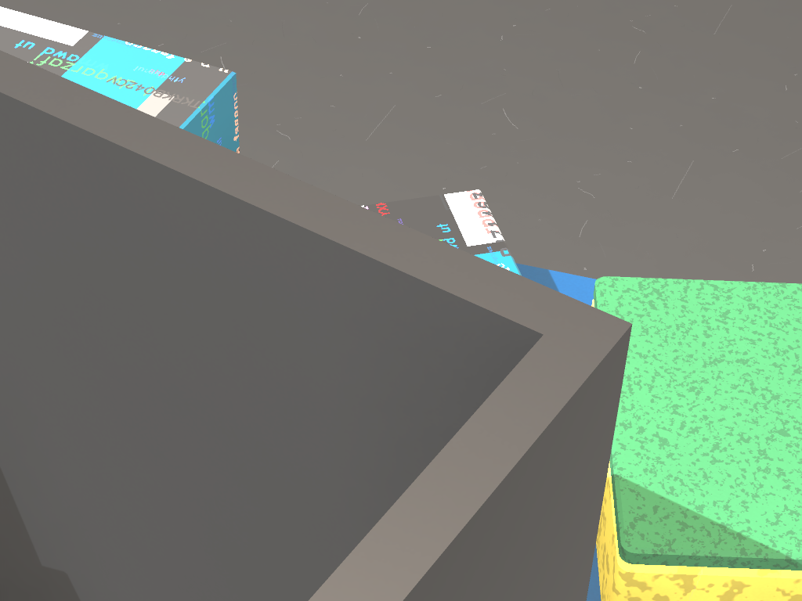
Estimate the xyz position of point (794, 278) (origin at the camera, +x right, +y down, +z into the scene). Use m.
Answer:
(0.403, -0.022, 1.683)

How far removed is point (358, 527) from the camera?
0.979ft

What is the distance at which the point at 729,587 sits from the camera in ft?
1.283

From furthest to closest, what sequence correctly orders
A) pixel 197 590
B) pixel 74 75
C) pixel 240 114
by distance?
pixel 240 114 > pixel 74 75 > pixel 197 590

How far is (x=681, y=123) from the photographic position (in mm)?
1884

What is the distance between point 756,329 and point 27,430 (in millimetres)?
199

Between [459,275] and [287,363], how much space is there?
44 mm

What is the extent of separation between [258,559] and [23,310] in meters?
0.067

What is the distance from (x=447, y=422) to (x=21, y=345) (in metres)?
0.105

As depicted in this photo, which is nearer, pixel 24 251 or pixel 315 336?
pixel 315 336

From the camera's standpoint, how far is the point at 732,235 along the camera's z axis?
5.688 ft

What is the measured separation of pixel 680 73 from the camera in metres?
1.962

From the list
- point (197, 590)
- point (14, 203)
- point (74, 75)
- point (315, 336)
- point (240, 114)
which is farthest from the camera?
point (240, 114)

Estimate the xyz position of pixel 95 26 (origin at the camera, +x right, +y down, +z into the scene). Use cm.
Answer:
(-37.1, -33.4, 200.1)

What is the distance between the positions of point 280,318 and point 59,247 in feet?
0.169

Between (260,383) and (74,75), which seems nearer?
(260,383)

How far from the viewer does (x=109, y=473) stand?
1.111ft

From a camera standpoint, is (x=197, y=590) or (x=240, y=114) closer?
(x=197, y=590)

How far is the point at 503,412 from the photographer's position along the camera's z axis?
0.757 feet

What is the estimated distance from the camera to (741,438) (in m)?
0.411

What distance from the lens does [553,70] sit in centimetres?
195.9

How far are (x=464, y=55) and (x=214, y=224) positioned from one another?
173.0cm

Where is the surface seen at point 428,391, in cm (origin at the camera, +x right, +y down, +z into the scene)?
(0.4, 1.5, 26.6)
